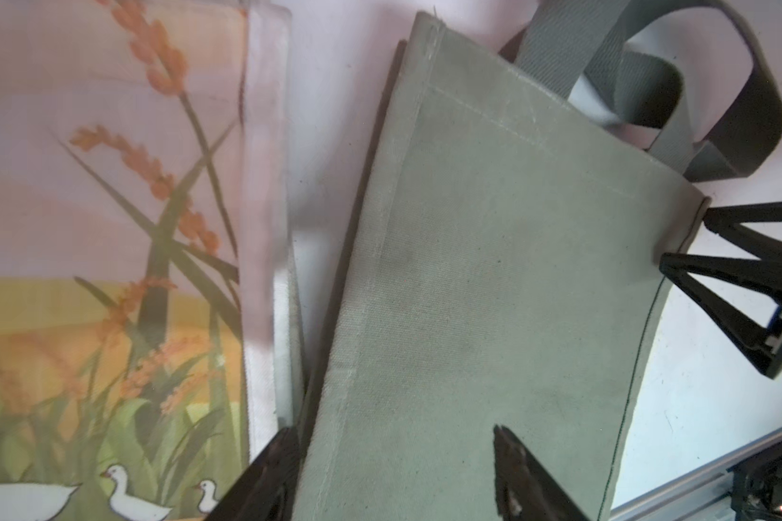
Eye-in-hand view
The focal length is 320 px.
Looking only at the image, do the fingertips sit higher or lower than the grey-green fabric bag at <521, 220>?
Lower
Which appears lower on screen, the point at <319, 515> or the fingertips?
The point at <319, 515>
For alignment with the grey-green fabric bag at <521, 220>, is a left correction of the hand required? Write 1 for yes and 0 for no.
0
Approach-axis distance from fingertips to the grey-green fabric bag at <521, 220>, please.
Roughly 96 mm
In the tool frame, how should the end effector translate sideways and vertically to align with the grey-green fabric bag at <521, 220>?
Right by 67 mm and up by 34 mm
